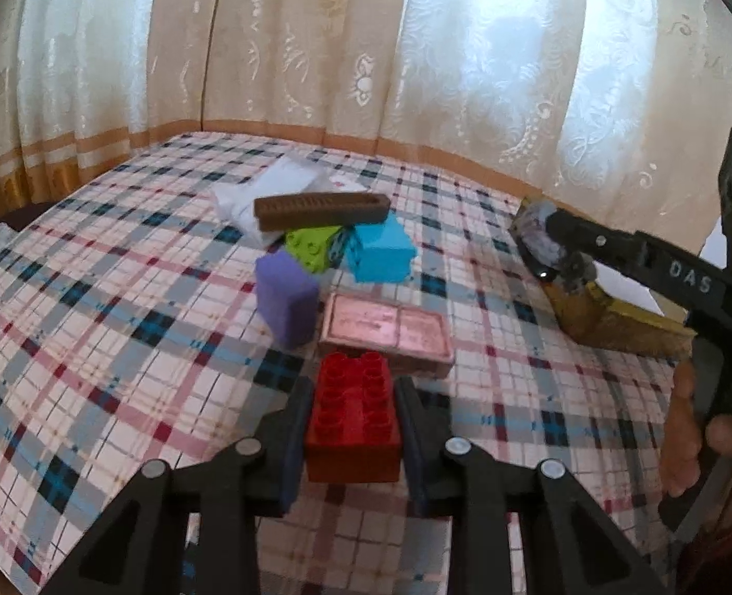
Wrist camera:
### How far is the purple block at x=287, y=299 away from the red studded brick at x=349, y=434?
Roughly 7.9 cm in a straight line.

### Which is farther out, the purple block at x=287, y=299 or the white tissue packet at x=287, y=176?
The white tissue packet is more distant.

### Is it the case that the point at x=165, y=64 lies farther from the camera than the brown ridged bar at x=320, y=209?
yes

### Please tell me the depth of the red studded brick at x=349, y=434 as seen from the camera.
About 8.9 cm.

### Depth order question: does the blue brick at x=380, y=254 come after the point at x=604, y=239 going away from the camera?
yes

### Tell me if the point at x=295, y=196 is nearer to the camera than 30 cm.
yes

